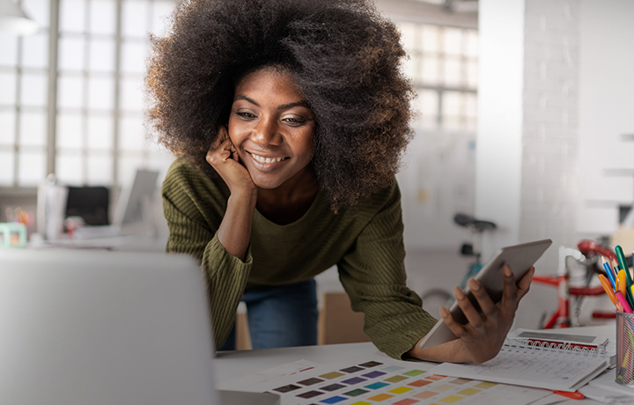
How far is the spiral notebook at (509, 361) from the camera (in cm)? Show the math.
Opposite edges: (430, 371), (609, 358)
Physical span ≈ 29.8 cm
Span in pixels = √((609 - 430)² + (371 - 358)²) = 179 px
Focal length ≈ 520 px
Depth = focal length × physical span / span in pixels = 520 × 29.8 / 179 = 86.6 cm
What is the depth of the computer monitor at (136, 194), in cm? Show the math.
Opposite edges: (148, 170), (120, 225)
Physical span ≈ 38.5 cm
Span in pixels = √((148 - 120)² + (225 - 170)²) = 62 px
Depth = focal length × physical span / span in pixels = 520 × 38.5 / 62 = 322.9 cm
